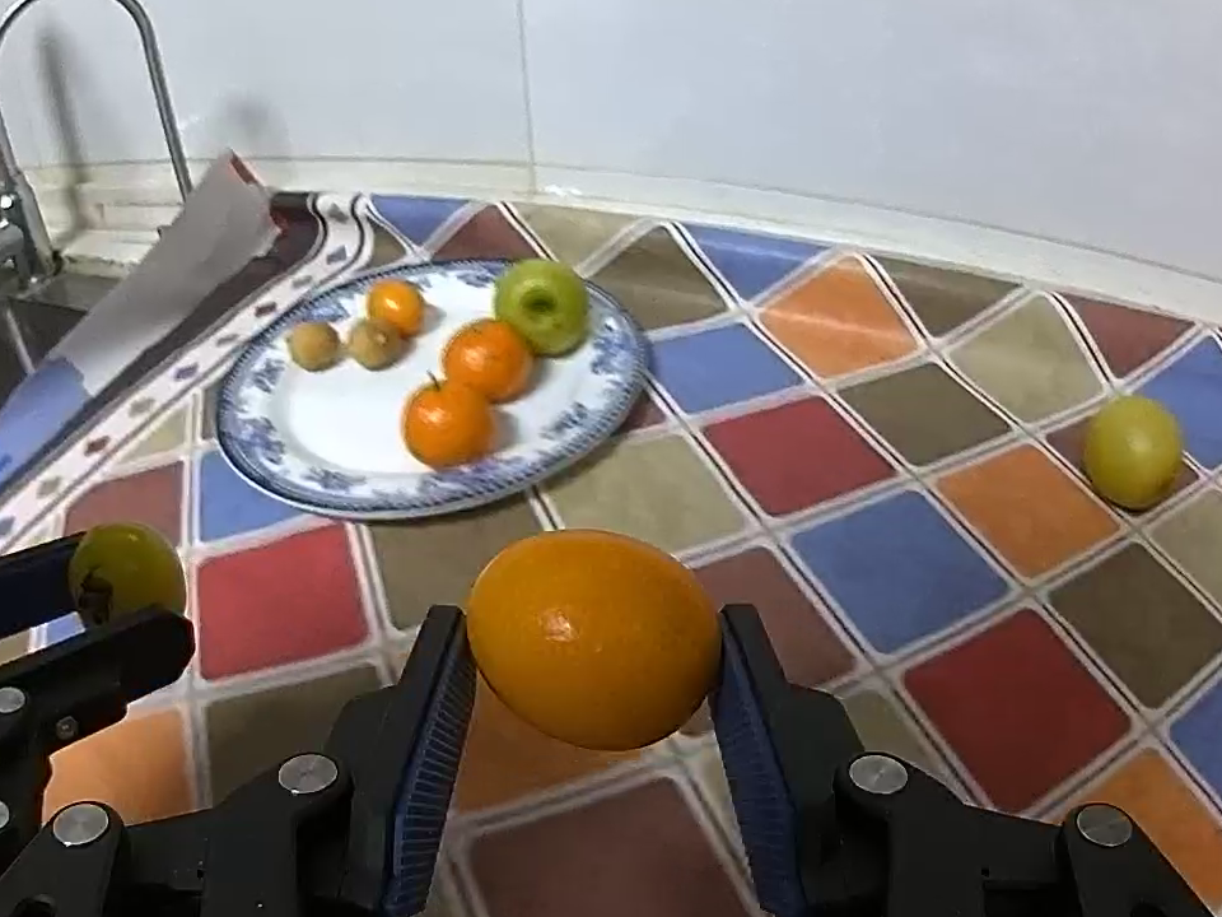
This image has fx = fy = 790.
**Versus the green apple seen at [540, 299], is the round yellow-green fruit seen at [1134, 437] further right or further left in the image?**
right

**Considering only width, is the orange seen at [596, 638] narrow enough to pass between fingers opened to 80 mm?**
yes

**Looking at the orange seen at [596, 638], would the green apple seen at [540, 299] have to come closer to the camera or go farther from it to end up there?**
closer

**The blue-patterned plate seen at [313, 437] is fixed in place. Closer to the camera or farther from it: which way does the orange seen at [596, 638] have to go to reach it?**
farther

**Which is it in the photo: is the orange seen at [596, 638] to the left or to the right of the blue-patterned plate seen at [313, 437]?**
right

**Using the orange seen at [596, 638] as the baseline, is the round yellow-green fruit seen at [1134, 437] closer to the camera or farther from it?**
farther

